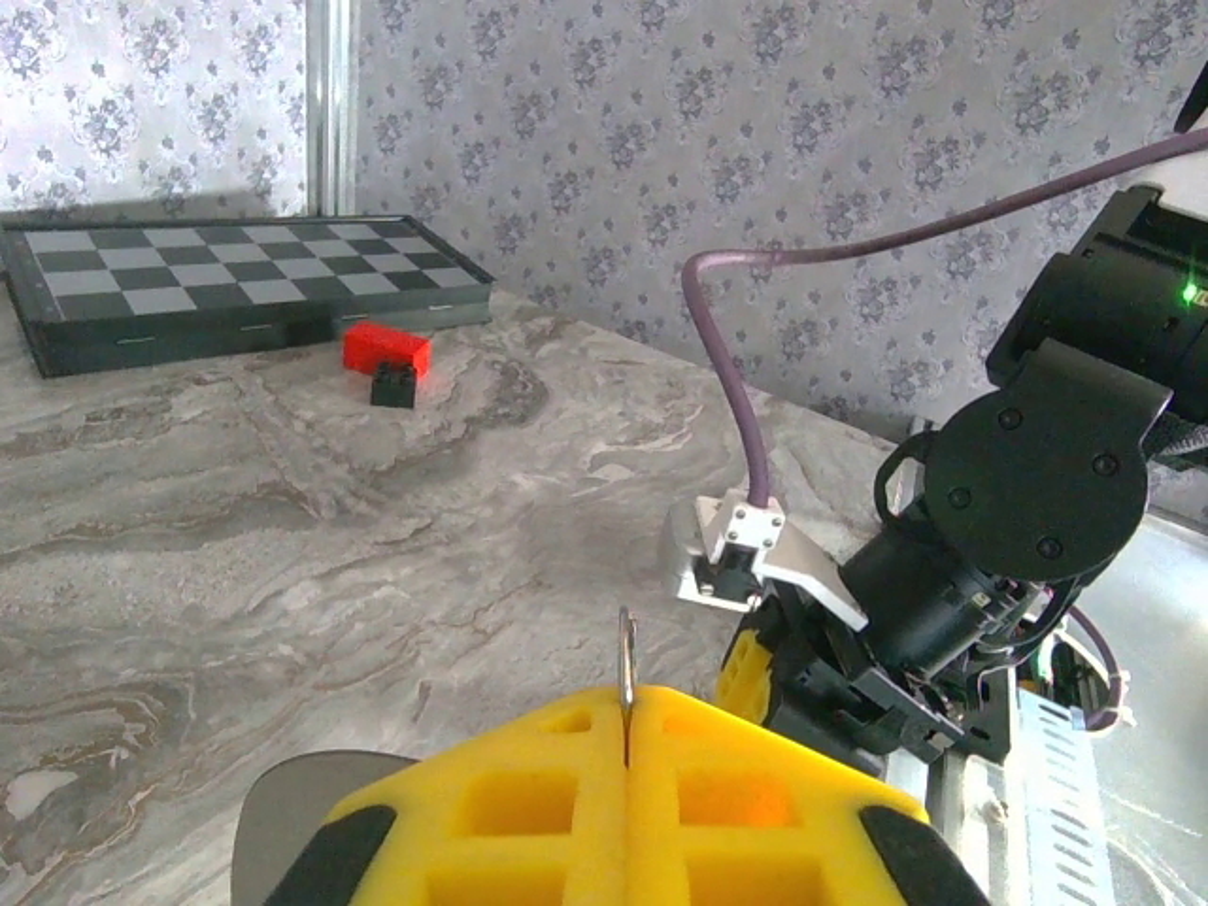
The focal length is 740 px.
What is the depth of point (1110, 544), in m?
0.202
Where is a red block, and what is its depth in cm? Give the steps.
Pixel: (370, 344)
Endpoints: (344, 347), (428, 350)
Span in pixels = sqrt((428 - 344)^2 + (350 - 347)^2) = 84 px
True span: about 6.7 cm
Distance = focal length * true span / span in pixels = 740 * 6.7 / 84 = 59.0 cm
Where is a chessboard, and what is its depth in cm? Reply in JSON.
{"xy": [106, 293], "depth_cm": 52.2}
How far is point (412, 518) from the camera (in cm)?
45.7
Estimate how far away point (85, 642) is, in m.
0.337
